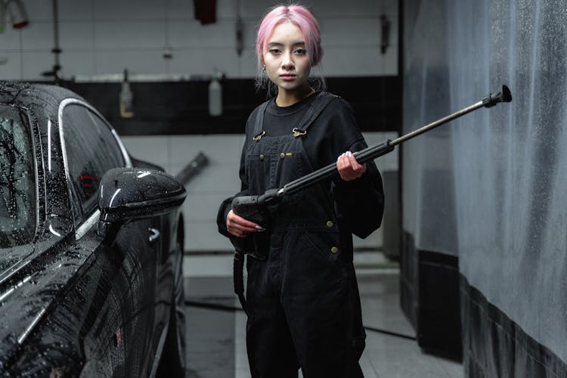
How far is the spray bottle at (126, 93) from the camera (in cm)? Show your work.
Edges: (126, 68), (126, 118)
True size ~ 40.3 cm
Size in pixels = 118 - 68 = 50 px
Focal length ~ 810 px
Depth = focal length * true size / size in pixels = 810 * 40.3 / 50 = 652.9 cm
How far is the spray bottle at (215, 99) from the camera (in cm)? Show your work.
Edges: (214, 76), (215, 116)
True size ~ 32.2 cm
Size in pixels = sqrt((215 - 214)**2 + (116 - 76)**2) = 40 px
Depth = focal length * true size / size in pixels = 810 * 32.2 / 40 = 652.1 cm
